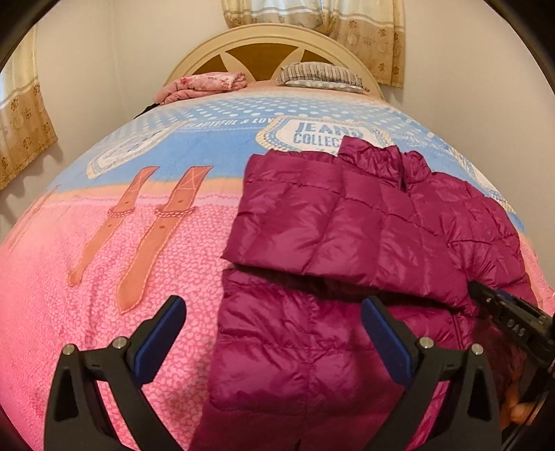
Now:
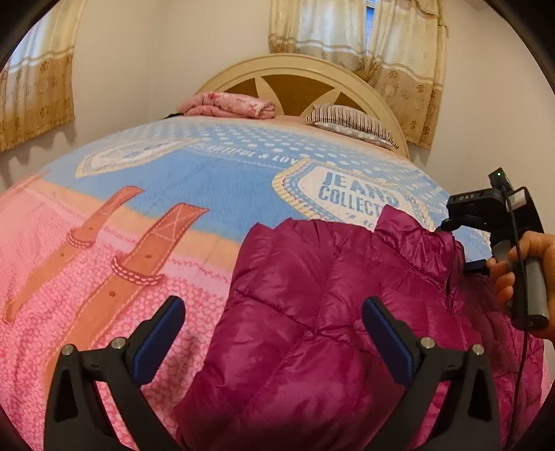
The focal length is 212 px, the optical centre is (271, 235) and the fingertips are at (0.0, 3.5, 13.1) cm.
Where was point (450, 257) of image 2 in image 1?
[397, 162]
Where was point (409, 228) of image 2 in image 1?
[362, 148]
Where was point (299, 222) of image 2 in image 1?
[278, 152]
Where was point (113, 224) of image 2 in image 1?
[145, 193]
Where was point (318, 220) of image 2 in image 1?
[293, 152]
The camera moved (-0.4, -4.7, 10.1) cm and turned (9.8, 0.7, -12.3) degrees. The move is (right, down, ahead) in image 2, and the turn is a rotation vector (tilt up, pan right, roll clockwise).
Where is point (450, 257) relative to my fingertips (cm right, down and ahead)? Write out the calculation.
In image 1: (397, 162)
Lens distortion: too large to triangulate
Depth ≈ 18.3 cm
Right of the camera ≈ 21.2 cm
Down from the camera ≈ 2.6 cm
From the fingertips = (right, down, depth) - fingertips = (21.2, 2.6, 18.3) - (0.0, 3.5, 13.1) = (21.2, -0.9, 5.2) cm
Is that point where the fingertips would close? no
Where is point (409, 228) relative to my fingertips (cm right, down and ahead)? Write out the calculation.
In image 1: (362, 148)
Lens distortion: too large to triangulate
Depth ≈ 22.4 cm
Right of the camera ≈ 17.3 cm
Down from the camera ≈ -0.9 cm
From the fingertips = (right, down, depth) - fingertips = (17.3, -0.9, 22.4) - (0.0, 3.5, 13.1) = (17.3, -4.4, 9.3) cm
Is that point where the fingertips would close? no
